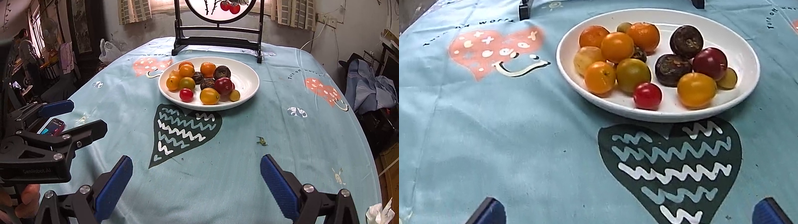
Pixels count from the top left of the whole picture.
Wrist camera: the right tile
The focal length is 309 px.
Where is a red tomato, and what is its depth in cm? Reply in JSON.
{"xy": [647, 96], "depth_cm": 31.9}
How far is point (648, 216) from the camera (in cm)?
24.6
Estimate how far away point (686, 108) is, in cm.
33.6
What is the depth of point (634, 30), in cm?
40.6
